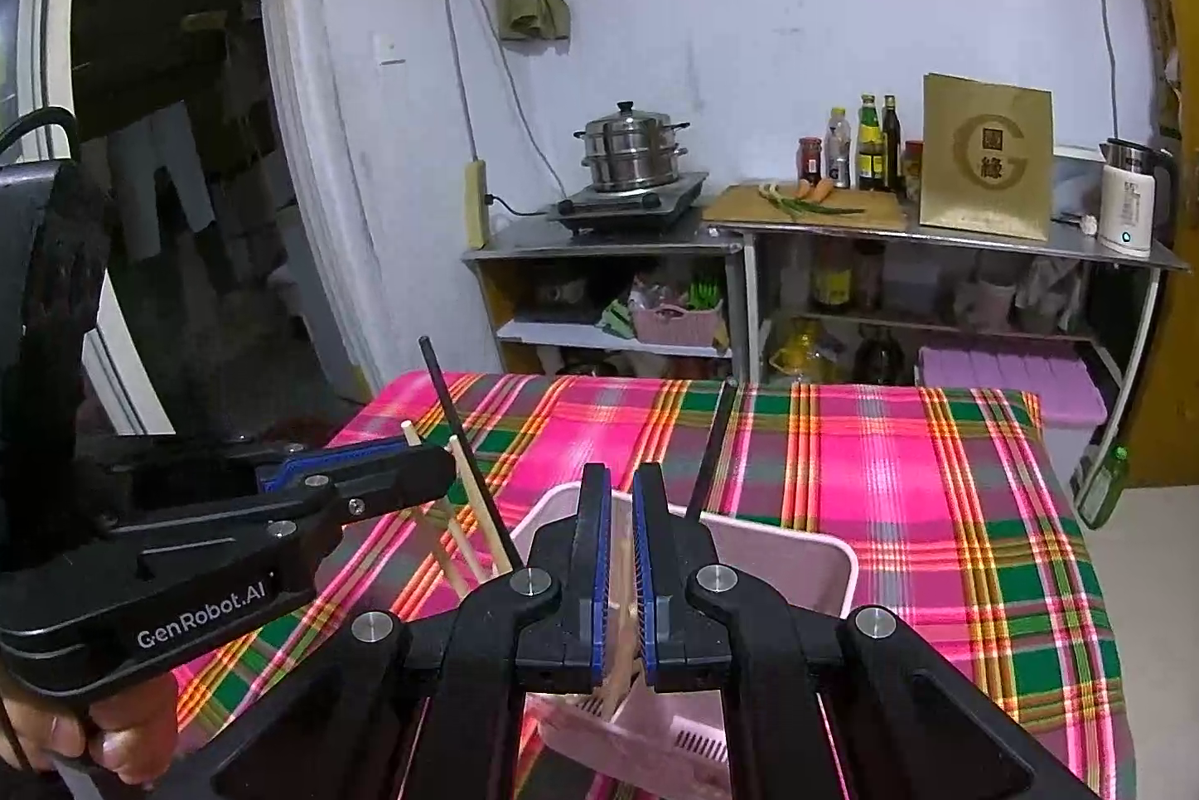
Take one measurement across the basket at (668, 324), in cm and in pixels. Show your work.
Real size ≈ 21.2 cm
Edge pixels: (633, 324), (719, 327)
Size in pixels = √((719 - 633)² + (327 - 324)²) = 86 px
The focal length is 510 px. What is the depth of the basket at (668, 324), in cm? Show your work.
Depth = focal length · real size / size in pixels = 510 · 21.2 / 86 = 125.7 cm
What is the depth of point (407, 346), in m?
1.20
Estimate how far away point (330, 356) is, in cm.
181.3
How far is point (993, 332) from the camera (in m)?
1.09
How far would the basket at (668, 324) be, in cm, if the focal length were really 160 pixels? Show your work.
Depth = focal length · real size / size in pixels = 160 · 21.2 / 86 = 39.4 cm
